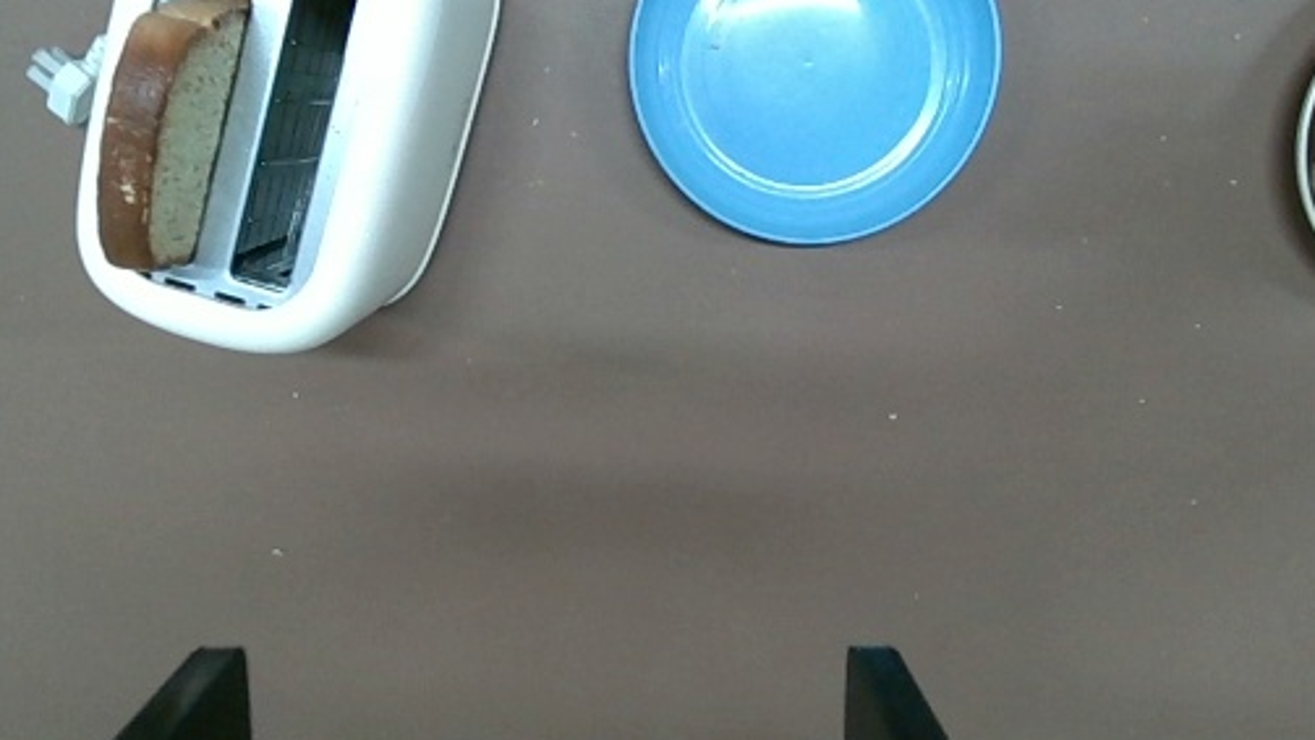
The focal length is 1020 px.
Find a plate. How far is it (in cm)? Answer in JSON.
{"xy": [819, 27], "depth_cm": 55.3}
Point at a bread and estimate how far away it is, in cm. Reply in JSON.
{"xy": [173, 77], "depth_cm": 35.4}
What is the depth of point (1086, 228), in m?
0.578
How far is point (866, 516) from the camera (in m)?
0.608
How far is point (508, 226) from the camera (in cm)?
58.3
